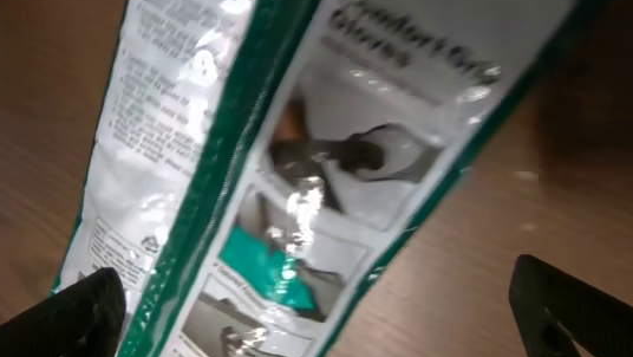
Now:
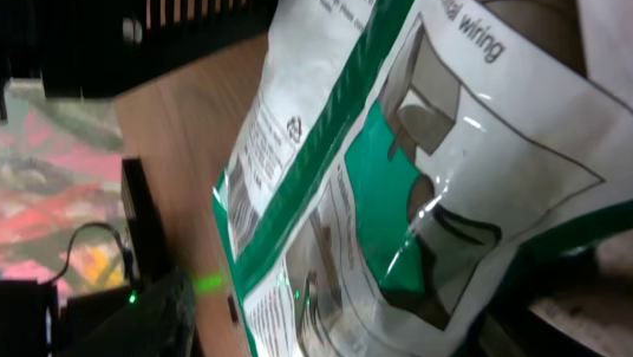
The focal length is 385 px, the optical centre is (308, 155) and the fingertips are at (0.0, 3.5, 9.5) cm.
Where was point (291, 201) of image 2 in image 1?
[165, 293]
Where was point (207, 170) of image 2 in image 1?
[17, 286]
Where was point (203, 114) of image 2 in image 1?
out of view
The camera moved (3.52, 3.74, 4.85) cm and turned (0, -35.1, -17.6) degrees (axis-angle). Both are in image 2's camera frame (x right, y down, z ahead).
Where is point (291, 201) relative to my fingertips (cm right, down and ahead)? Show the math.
In image 1: (165, 293)
Lens distortion: small
With the camera's turn undone = (165, 293) rotated by (0, 35.1, 17.6) degrees = (372, 274)
Parallax in x = 372 − 291 = 81 px
Pixels from centre = 372 − 308 = 64 px
Depth = (focal length × move right − pixels from centre × move ahead) / parallax = (385 × 3.52 − 64 × 4.85) / 81 = (1355.2 − 310.4) / 81 = 1044.8 / 81 = 12.9 cm
Right of the camera = (x − centre x) × depth / focal length = (291 − 308) × 12.9 / 385 = -0.6 cm
Down from the camera = (y − centre y) × depth / focal length = (201 − 155) × 12.9 / 385 = 1.5 cm
From the fingertips = (right, down, depth) − fingertips = (-0.6, 1.5, 12.9) − (0.0, 3.5, 9.5) = (-0.6, -2.0, 3.4) cm
Between the fingers? no
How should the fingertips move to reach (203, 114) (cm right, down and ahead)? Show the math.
In image 1: out of view, so can't triangulate
Estimated depth ≈ 25.4 cm
Right of the camera = (x − centre x) × depth / focal length = (203 − 308) × 25.4 / 385 = -6.9 cm
Down from the camera = (y − centre y) × depth / focal length = (114 − 155) × 25.4 / 385 = -2.7 cm
From the fingertips = (right, down, depth) − fingertips = (-6.9, -2.7, 25.4) − (0.0, 3.5, 9.5) = (-6.9, -6.2, 15.9) cm
Between the fingers? no
